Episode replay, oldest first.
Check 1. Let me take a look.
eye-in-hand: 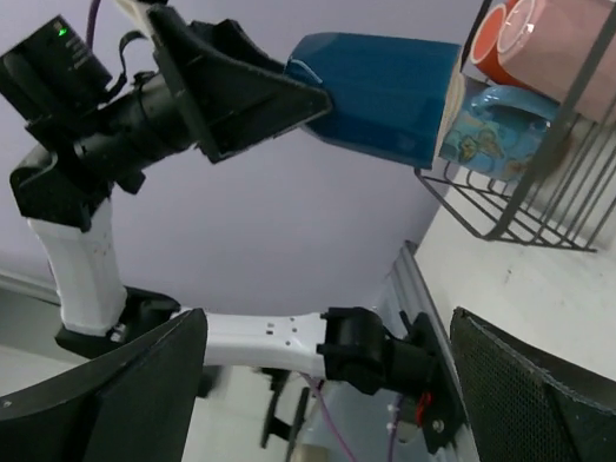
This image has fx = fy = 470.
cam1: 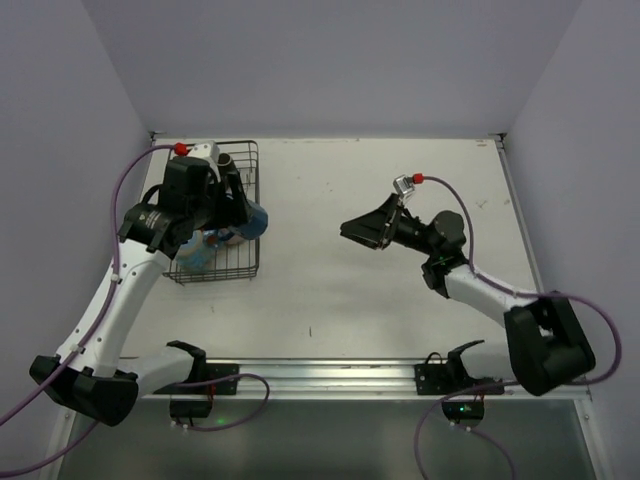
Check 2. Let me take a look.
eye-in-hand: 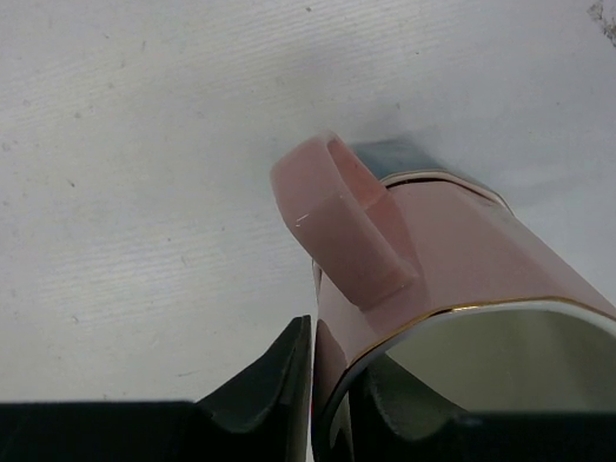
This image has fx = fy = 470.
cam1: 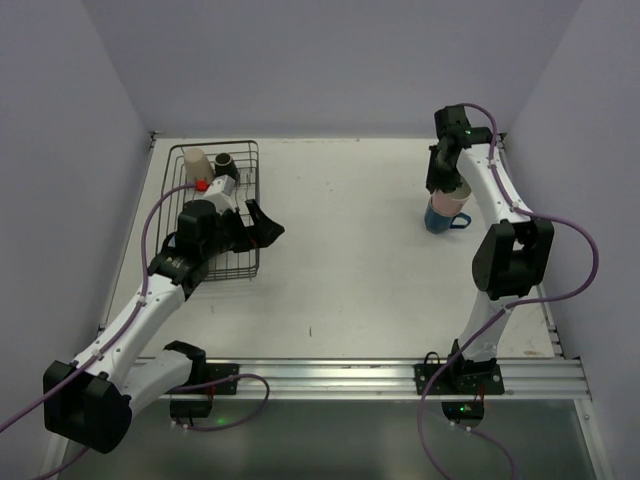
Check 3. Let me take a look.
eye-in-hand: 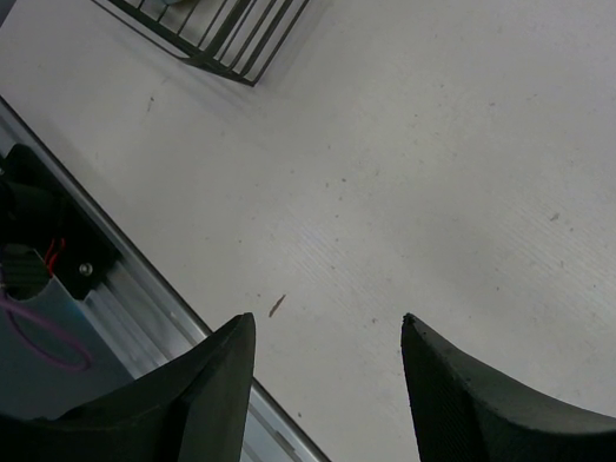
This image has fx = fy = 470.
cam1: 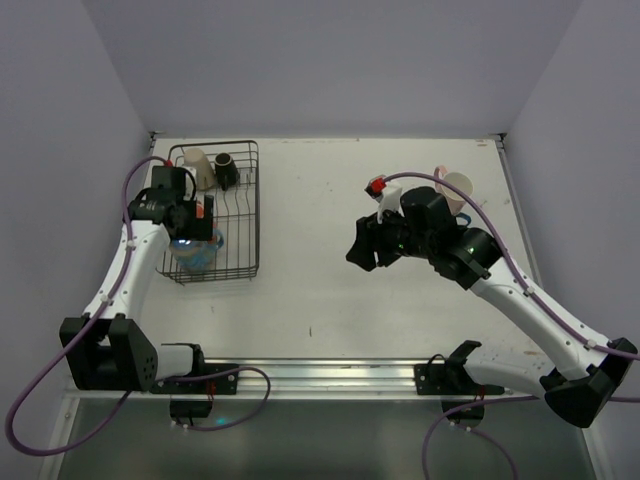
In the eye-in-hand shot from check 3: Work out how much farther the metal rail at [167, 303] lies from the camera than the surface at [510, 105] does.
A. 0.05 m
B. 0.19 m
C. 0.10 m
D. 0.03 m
C
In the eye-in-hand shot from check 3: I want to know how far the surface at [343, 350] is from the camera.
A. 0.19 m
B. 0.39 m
B
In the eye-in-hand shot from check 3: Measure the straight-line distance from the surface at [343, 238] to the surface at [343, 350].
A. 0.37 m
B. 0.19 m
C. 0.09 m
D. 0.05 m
C
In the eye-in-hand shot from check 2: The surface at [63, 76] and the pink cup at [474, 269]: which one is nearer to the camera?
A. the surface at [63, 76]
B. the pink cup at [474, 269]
B
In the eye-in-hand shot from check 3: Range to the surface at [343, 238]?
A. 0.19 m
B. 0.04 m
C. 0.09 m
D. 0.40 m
D
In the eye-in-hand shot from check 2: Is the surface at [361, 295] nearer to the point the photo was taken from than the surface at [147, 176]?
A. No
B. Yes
B
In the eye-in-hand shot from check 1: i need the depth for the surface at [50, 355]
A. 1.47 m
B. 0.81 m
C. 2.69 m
C
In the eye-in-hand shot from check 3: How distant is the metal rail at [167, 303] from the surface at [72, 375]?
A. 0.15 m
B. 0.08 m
A
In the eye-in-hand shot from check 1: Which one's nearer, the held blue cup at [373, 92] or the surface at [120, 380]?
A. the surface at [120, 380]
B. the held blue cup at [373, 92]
A
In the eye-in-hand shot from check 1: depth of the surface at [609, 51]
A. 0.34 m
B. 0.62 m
A
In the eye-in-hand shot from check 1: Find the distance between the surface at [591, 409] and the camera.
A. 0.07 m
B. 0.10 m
A
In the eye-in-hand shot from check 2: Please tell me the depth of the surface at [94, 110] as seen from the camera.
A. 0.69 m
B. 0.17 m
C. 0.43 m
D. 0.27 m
D
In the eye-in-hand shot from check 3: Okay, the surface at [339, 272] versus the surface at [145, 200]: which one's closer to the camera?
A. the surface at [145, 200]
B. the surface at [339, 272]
B
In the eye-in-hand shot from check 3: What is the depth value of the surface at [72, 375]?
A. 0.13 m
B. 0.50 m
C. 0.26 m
B
